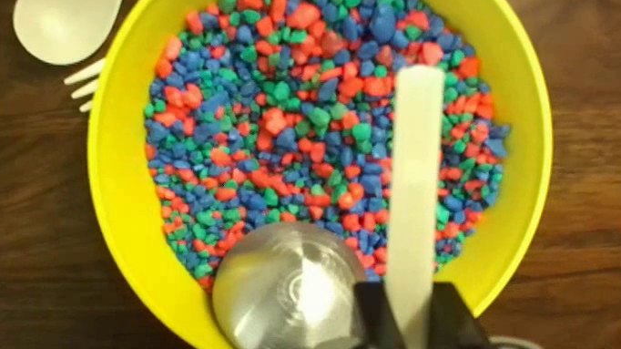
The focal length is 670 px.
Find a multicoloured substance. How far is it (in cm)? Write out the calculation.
Location: (270, 105)
Edges: (146, 131), (493, 114)
Span in the image = sqrt((493 - 146)^2 + (131 - 114)^2) = 347 px
Real span: about 14.2 cm
Distance = focal length * real span / span in the image = 670 * 14.2 / 347 = 27.4 cm
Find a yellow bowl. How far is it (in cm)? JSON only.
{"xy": [509, 232], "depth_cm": 26.9}
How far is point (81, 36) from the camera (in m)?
0.288
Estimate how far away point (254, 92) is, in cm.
28.7
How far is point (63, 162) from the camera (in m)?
0.305
